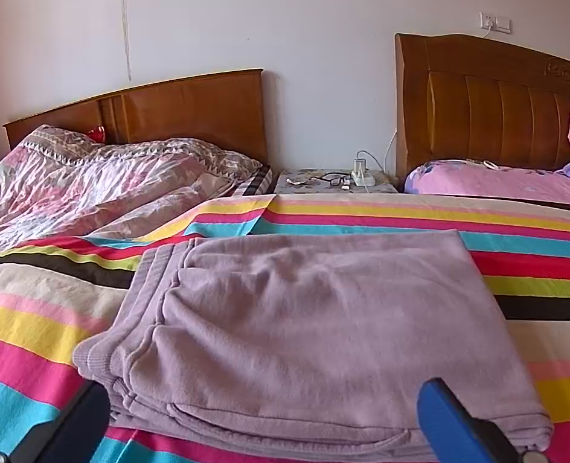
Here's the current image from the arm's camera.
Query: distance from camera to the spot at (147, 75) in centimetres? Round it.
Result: 163 centimeters.
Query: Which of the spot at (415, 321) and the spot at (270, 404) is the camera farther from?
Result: The spot at (415, 321).
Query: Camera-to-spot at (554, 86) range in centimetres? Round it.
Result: 138 centimeters.
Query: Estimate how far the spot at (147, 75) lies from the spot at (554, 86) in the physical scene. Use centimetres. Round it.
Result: 199 centimeters.
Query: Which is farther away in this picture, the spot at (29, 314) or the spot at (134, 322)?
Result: The spot at (29, 314).
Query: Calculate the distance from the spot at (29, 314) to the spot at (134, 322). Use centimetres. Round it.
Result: 17 centimeters.
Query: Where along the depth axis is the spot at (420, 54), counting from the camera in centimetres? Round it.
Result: 143 centimeters.
